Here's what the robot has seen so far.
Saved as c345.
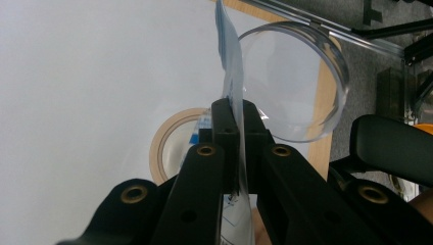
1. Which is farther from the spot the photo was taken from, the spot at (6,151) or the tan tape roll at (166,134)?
the spot at (6,151)
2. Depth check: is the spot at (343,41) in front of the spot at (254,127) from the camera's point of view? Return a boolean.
false
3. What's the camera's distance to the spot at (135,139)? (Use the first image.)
25.6 cm
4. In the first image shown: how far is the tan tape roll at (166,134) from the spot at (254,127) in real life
9.8 cm
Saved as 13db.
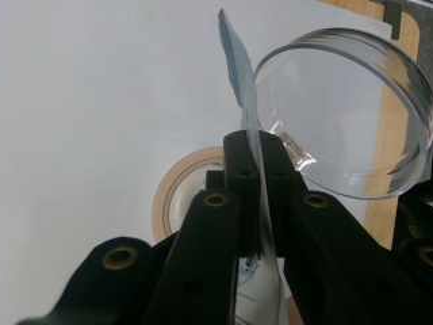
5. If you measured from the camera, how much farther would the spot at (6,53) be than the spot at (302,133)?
10.8 cm
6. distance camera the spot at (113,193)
25.4 cm
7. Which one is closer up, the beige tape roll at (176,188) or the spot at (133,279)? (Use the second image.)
the spot at (133,279)
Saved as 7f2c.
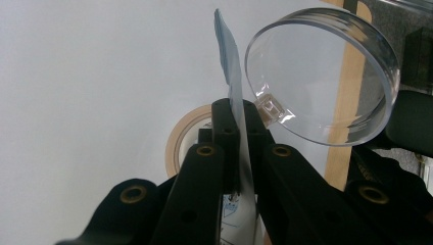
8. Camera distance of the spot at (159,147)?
24.8 cm
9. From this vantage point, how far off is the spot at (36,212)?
22.6 cm
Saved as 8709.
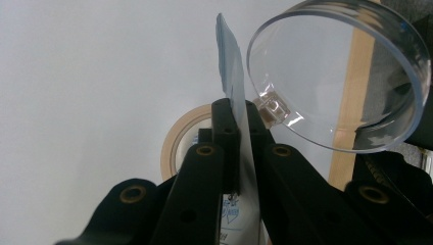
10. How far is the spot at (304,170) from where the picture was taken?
6.8 cm
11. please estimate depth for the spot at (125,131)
23.4 cm
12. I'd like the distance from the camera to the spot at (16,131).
22.1 cm
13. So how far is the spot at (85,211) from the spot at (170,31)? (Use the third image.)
22.3 cm
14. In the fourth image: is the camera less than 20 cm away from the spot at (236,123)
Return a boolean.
true
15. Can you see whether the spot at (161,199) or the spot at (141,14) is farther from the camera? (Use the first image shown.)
the spot at (141,14)
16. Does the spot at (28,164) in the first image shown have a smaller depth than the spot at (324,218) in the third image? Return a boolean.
false
